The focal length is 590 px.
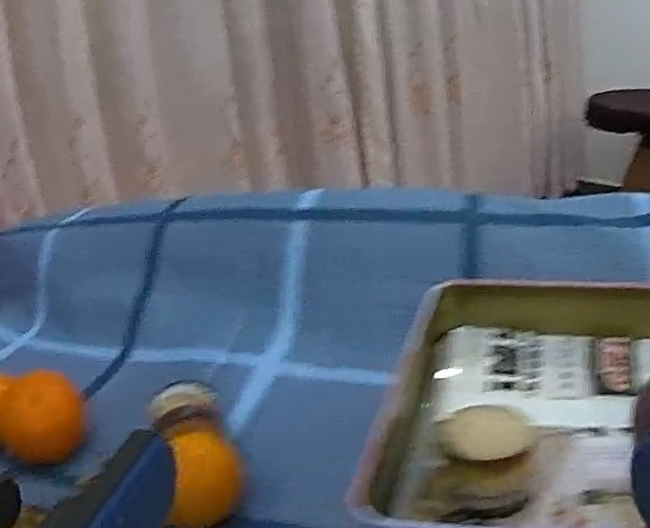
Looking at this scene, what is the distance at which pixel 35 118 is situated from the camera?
3.237 ft

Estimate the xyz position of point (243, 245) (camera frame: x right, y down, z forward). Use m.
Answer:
(-0.051, -0.012, 0.362)

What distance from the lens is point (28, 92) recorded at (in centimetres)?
96.7

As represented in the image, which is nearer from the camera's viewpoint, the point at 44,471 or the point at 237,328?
the point at 44,471

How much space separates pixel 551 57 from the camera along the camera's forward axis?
2105 mm

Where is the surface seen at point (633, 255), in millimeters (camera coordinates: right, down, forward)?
(164, -5, 280)

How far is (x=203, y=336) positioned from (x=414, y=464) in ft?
0.526

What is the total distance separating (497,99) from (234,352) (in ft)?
6.180

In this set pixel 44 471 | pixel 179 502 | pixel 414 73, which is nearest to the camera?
pixel 179 502

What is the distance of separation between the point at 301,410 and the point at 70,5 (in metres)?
0.985

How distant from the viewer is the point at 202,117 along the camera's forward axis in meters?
1.232

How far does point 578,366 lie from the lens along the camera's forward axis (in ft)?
0.843

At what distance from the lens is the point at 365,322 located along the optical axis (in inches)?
12.43

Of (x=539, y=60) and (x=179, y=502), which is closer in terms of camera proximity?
(x=179, y=502)

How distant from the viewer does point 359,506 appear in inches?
6.17

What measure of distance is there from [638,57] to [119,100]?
206.9 centimetres

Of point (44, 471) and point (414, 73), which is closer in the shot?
point (44, 471)

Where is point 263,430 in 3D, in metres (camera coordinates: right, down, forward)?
(-0.030, 0.077, 0.262)

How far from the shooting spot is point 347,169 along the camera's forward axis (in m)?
1.452

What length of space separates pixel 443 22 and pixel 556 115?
2.640 ft

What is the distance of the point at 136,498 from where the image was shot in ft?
0.310

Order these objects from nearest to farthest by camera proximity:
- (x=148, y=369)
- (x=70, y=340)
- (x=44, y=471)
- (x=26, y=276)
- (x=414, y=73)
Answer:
(x=44, y=471) → (x=148, y=369) → (x=70, y=340) → (x=26, y=276) → (x=414, y=73)

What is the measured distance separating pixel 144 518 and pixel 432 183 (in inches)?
68.91
